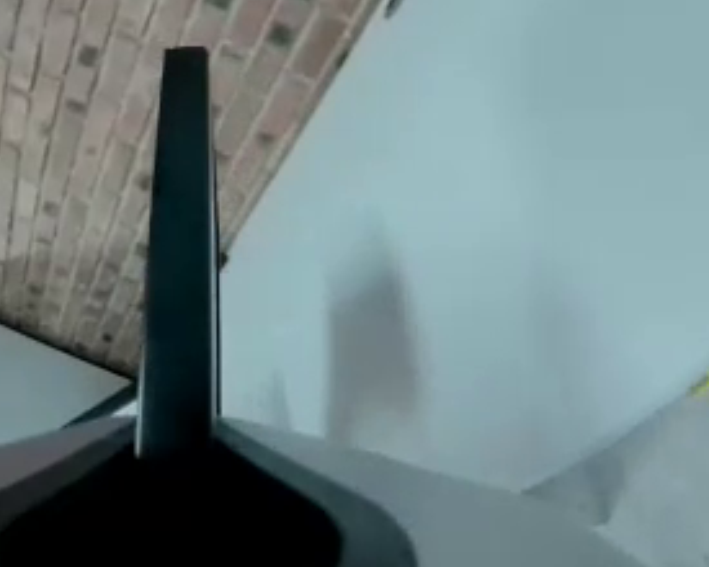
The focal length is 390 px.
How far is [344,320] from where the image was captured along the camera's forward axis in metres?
0.362

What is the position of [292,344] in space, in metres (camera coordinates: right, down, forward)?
(-0.063, 0.065, 0.422)

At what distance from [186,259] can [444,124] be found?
293mm

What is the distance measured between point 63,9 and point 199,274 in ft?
2.278

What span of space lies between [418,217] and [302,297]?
17.4 cm

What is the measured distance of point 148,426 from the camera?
0.086 m

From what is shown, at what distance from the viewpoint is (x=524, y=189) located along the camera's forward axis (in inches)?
9.74

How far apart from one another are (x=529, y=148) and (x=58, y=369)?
3.694 ft

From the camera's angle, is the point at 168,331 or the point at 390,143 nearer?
the point at 168,331

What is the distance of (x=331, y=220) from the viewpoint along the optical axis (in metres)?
0.458

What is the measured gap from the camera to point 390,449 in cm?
26.2

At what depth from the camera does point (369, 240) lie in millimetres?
374

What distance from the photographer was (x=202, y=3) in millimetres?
496

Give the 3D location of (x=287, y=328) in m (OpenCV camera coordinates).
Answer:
(-0.073, 0.052, 0.448)

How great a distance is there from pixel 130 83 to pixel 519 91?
0.605 metres

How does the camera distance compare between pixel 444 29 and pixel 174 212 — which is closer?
pixel 174 212

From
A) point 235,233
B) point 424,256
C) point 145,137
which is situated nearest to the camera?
point 424,256

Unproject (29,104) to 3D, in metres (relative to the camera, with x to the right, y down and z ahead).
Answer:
(-0.583, -0.341, 0.505)

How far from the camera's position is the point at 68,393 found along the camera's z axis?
0.836 metres

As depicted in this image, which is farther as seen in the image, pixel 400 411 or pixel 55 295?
pixel 55 295

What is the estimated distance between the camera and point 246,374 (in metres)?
0.488

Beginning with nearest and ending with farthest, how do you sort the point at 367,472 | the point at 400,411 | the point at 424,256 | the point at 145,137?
the point at 367,472 → the point at 400,411 → the point at 424,256 → the point at 145,137

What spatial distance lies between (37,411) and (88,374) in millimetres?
188
